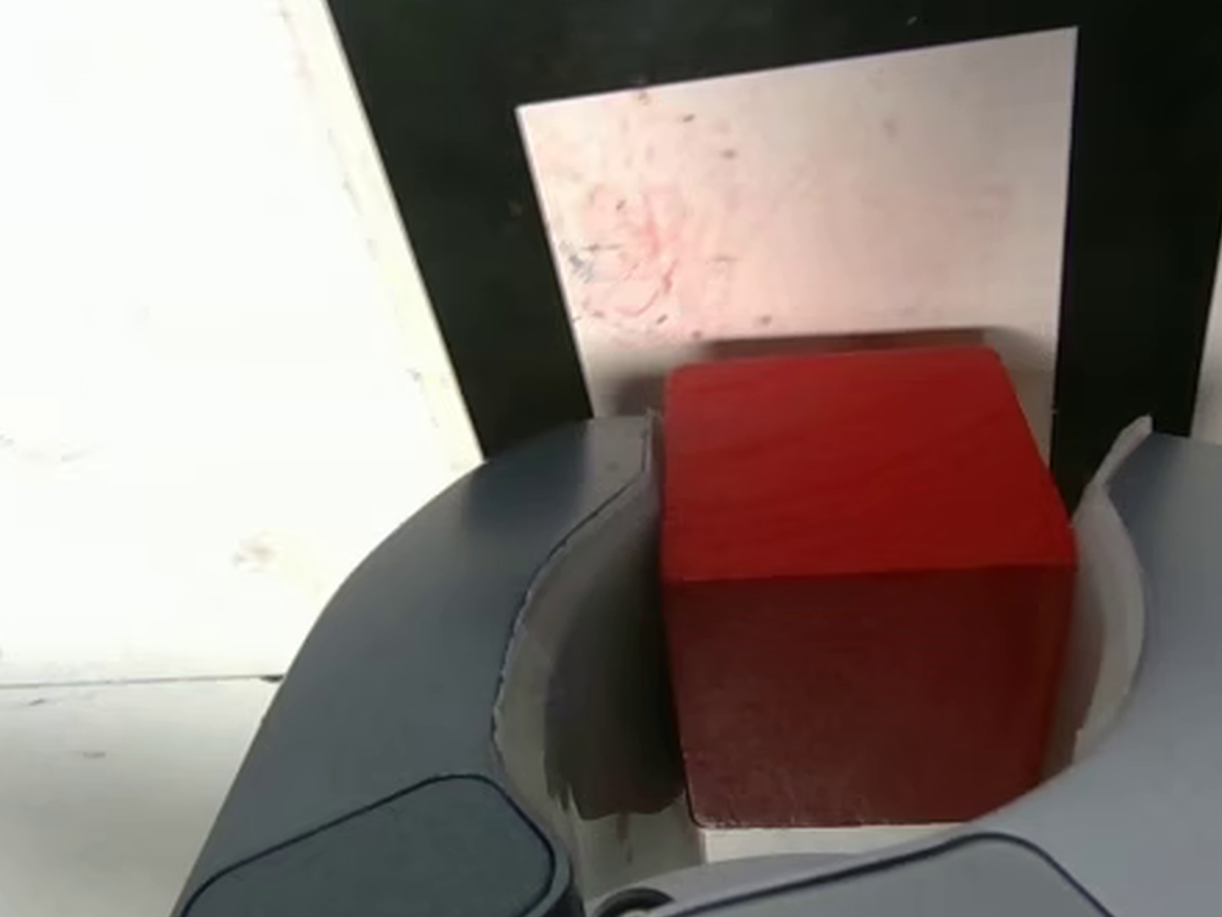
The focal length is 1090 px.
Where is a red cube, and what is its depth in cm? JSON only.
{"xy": [865, 548], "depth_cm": 10.3}
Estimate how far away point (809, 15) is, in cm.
11.4
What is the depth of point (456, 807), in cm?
7.3
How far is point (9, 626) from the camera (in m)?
0.192
